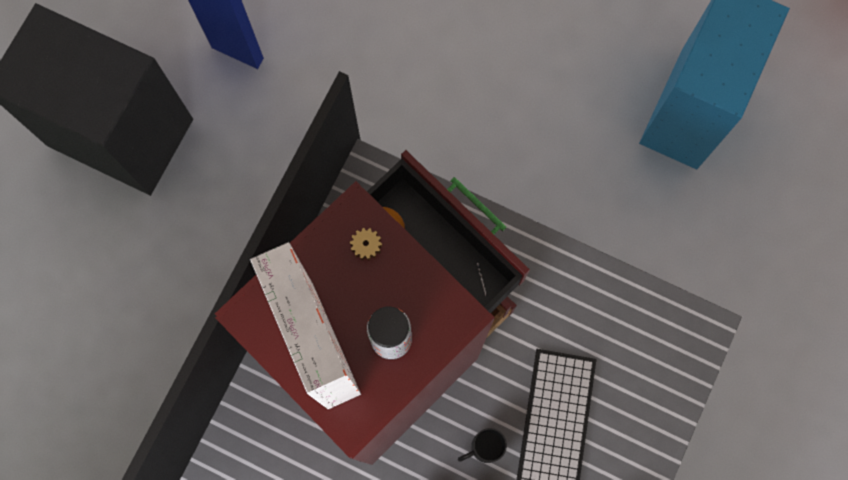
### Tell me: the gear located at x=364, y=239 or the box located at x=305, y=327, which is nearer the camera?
The box, I think.

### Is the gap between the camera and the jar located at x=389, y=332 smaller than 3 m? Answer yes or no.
yes

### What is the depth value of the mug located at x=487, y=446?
Depth: 2.25 m.

